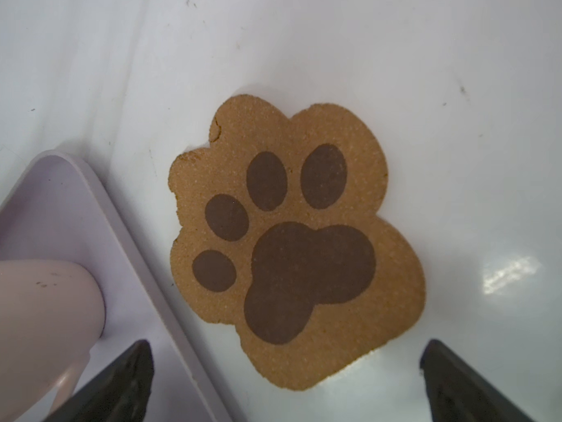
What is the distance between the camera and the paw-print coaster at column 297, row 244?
Looking through the camera, the paw-print coaster at column 297, row 244 is about 12.5 centimetres away.
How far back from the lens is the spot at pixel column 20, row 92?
The camera depth at the spot at pixel column 20, row 92 is 18.6 centimetres.
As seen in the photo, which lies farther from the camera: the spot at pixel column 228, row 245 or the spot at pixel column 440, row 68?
Comparing the spot at pixel column 440, row 68 and the spot at pixel column 228, row 245, the more distant object is the spot at pixel column 228, row 245.
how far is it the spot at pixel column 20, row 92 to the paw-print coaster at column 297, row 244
In the real scene, the spot at pixel column 20, row 92 and the paw-print coaster at column 297, row 244 are separated by 21.4 centimetres, point to point.
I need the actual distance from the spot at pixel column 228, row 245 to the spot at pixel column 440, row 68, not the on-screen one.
In the real scene, the spot at pixel column 228, row 245 and the spot at pixel column 440, row 68 are separated by 11.4 centimetres, point to point.
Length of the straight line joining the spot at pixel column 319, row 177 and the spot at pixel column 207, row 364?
The distance separating the spot at pixel column 319, row 177 and the spot at pixel column 207, row 364 is roughly 11.1 centimetres.
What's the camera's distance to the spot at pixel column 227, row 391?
In this image, the depth of the spot at pixel column 227, row 391 is roughly 14.8 centimetres.
